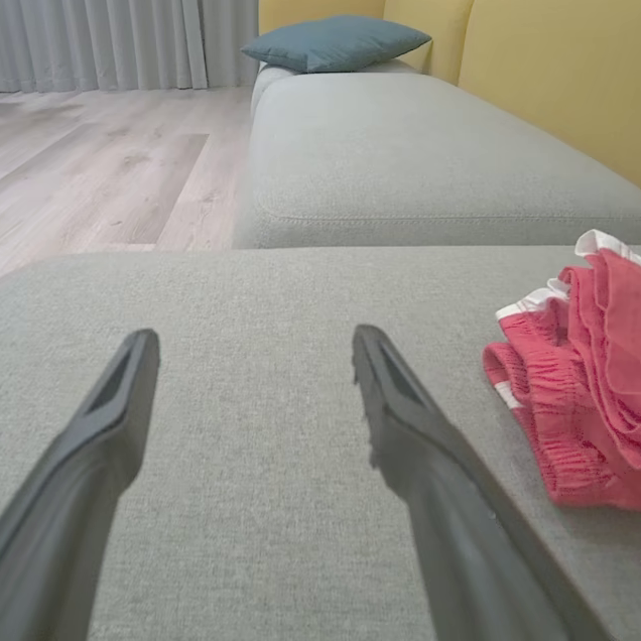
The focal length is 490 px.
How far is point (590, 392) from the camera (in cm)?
19.7
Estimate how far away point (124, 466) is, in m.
0.081
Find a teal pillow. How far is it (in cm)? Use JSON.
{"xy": [340, 42], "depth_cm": 154.9}
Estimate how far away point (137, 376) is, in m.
0.090
